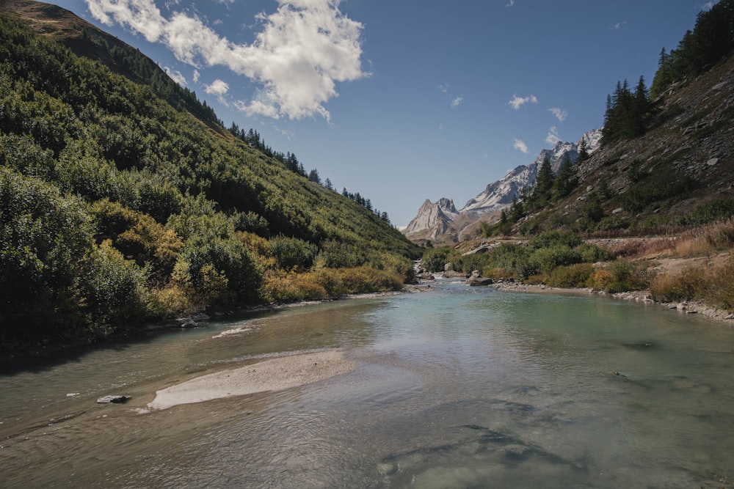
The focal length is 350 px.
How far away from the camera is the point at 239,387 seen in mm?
10000

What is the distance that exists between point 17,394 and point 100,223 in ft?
62.8

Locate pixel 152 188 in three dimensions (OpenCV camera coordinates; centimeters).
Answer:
(-2066, -544, 3331)

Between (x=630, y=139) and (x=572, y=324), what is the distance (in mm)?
73996

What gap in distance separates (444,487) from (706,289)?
22.4 m

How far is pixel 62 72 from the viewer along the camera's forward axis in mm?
52812

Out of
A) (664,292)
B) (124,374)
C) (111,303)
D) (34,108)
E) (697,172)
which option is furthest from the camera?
(697,172)

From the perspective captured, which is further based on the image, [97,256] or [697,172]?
[697,172]

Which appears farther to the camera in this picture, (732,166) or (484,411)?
(732,166)

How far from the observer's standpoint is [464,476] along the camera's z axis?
18.3 ft

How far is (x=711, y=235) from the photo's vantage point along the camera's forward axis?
25.4 m

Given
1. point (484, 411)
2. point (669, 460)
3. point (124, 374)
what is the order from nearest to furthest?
point (669, 460) < point (484, 411) < point (124, 374)

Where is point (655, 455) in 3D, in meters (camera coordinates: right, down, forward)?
(5.01, 3.67, 6.01)

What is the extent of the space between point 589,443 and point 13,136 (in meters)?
44.4

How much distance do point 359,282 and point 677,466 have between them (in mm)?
37122

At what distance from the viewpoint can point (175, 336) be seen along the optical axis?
17484 mm

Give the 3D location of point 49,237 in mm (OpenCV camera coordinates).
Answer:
(-13565, -314, 14789)

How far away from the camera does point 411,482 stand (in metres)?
5.46

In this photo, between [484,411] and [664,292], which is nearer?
[484,411]

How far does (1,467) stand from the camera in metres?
5.93

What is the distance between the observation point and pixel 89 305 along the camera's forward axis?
16.5 meters

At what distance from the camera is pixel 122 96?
59125mm

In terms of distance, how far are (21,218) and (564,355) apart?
2165cm
